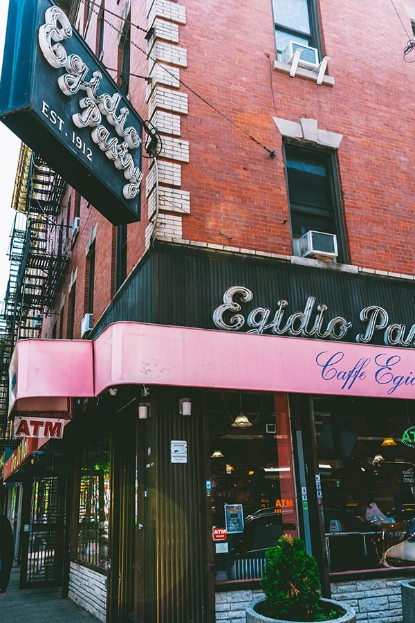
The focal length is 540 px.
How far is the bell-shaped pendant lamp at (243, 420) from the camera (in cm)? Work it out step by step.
Endpoints: (231, 424), (252, 424)
True size ≈ 32.8 cm
Size in pixels = 252 − 231 = 21 px
Distance from the camera = focal length × true size / size in pixels = 540 × 32.8 / 21 = 843.4 cm
